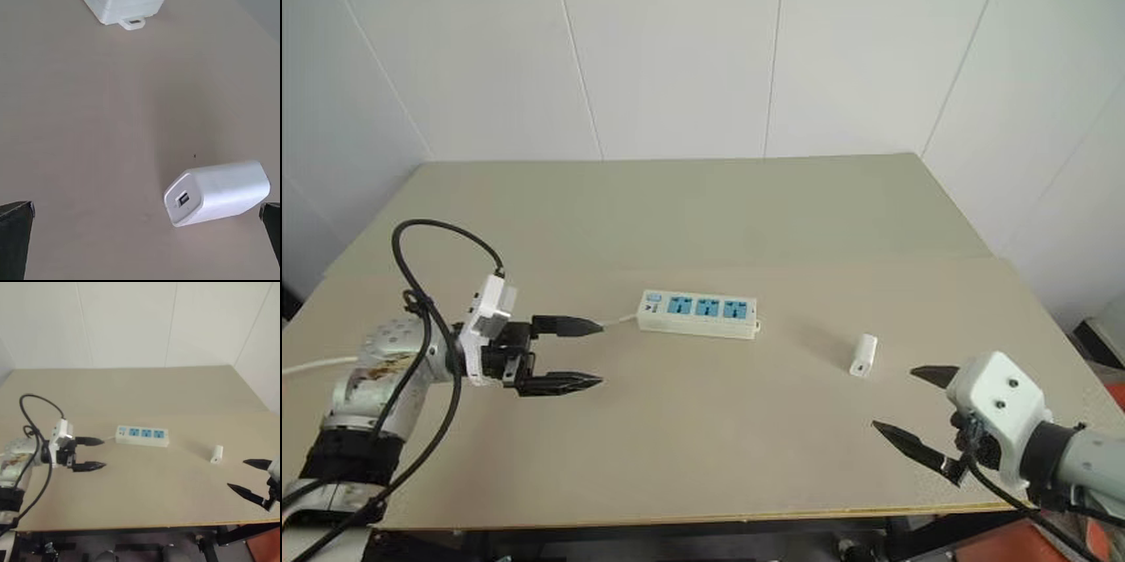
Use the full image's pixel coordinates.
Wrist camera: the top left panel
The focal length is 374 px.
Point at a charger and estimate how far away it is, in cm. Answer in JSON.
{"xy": [215, 191], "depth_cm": 19.6}
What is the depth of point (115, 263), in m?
0.206
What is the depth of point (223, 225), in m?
0.243
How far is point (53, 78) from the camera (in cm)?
25.1
